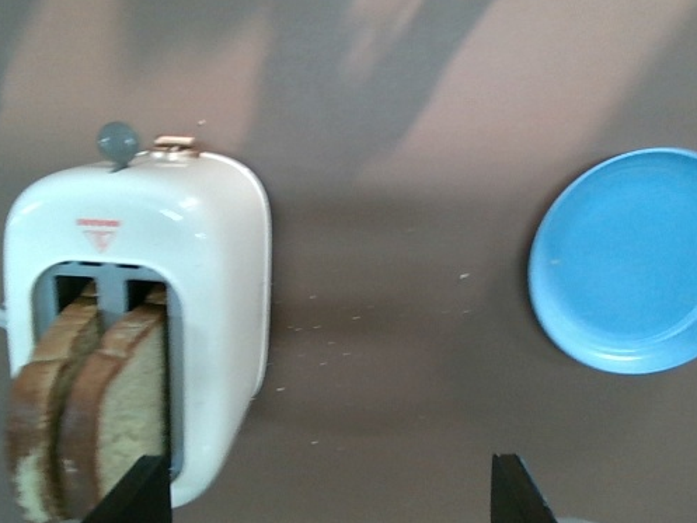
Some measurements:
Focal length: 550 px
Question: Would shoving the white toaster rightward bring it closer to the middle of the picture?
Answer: yes

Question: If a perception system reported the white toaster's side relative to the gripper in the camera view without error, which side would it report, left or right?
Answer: left

